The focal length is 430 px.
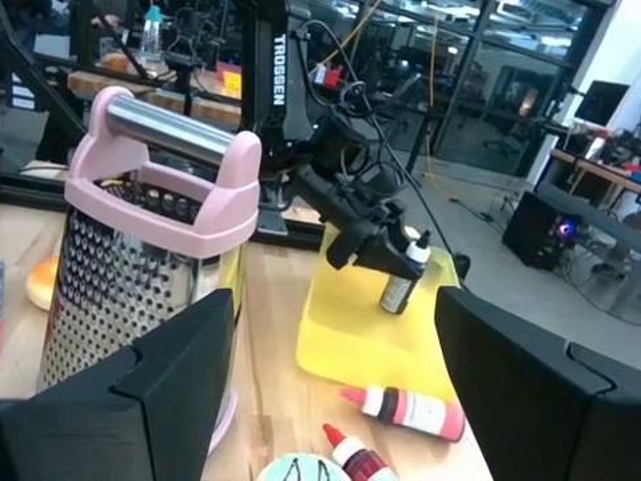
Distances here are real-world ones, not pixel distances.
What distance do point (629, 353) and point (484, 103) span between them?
11.053 ft

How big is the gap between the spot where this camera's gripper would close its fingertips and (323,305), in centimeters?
48.2

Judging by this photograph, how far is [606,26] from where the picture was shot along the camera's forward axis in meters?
4.478

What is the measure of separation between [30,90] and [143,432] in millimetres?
641

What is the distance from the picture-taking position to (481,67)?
4974 mm

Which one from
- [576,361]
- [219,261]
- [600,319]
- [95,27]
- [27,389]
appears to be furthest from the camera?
[600,319]

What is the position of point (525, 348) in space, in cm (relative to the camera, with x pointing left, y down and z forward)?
(-3.4, 1.8, 7.4)

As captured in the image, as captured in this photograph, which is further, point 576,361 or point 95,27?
point 95,27

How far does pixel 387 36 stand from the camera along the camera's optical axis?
4671mm

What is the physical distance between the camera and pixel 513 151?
5.243m

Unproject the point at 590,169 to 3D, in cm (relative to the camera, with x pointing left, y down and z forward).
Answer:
(-206.9, -54.8, 339.1)

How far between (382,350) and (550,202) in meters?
3.508

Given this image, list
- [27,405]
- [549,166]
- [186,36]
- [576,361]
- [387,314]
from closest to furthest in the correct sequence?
[27,405] → [576,361] → [387,314] → [186,36] → [549,166]

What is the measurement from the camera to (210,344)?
0.084m

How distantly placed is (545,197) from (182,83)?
299.5 centimetres

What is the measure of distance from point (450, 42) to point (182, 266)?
5253mm

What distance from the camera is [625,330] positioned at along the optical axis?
288.4 cm

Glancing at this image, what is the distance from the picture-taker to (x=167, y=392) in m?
0.065

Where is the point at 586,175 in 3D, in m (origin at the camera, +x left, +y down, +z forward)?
(-2.168, -0.529, 3.607)

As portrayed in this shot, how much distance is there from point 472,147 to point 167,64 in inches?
174.93

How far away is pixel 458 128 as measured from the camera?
17.247ft

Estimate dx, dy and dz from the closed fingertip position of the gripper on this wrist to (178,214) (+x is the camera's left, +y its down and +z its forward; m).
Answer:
(0.105, -0.036, 0.189)

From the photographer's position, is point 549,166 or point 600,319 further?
point 549,166

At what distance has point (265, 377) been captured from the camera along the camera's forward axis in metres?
0.444

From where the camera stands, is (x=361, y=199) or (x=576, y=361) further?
(x=361, y=199)

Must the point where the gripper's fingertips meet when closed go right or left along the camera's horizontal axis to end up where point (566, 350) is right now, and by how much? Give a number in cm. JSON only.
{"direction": "right", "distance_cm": 3.5}

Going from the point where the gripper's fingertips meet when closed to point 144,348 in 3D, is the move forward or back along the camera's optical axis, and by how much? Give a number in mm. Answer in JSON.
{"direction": "back", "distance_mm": 38}
